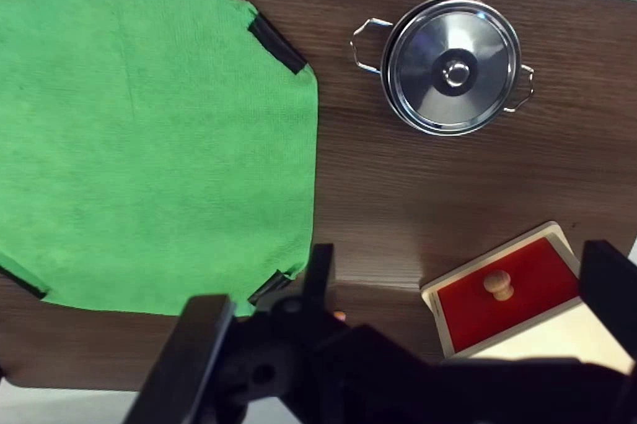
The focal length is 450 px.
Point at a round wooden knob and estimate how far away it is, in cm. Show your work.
Location: (497, 278)
Endpoints: (494, 270), (501, 300)
Size in pixels = √((501 - 494)² + (300 - 270)²) = 31 px
Real size ≈ 2.7 cm
Depth = focal length · real size / size in pixels = 450 · 2.7 / 31 = 39.2 cm
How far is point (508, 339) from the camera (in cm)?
36.1
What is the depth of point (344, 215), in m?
0.43
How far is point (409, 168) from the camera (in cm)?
40.8
